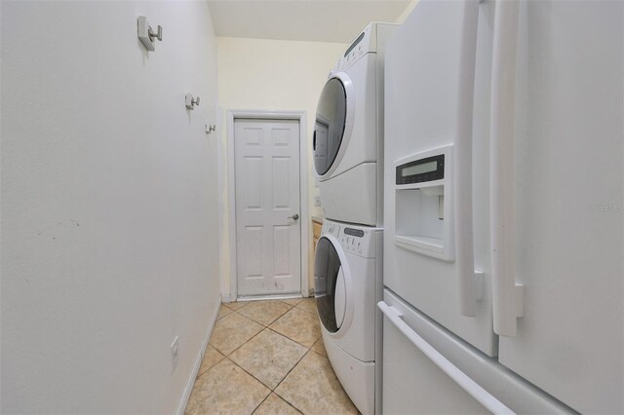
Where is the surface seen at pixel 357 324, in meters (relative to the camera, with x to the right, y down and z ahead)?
(0.20, 0.52, 0.98)

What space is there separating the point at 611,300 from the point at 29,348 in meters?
0.91

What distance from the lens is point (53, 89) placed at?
17.6 inches

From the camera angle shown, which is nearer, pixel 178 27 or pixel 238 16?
pixel 178 27

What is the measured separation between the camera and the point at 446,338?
1.83 feet

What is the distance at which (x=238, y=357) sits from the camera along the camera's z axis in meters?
1.49

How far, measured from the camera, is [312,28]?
215cm

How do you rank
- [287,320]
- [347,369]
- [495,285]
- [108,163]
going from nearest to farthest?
[495,285]
[108,163]
[347,369]
[287,320]

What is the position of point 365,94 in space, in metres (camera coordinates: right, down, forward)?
(0.22, -0.47, 0.92)

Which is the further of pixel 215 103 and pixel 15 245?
pixel 215 103

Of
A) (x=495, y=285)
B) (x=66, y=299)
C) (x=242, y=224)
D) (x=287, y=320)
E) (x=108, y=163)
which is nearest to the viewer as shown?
(x=495, y=285)

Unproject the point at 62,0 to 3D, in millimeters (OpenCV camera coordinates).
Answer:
(-532, -442, 473)

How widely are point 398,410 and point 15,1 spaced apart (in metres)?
1.39

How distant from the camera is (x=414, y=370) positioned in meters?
0.67

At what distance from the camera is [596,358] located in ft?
0.99

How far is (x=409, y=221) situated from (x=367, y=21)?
2290 millimetres

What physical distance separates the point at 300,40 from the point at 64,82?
237 cm

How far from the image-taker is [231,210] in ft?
7.67

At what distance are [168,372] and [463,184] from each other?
127cm

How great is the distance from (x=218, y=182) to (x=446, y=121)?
216 centimetres

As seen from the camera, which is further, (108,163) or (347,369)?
(347,369)

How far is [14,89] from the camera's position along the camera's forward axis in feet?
1.25

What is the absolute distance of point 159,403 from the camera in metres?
0.84
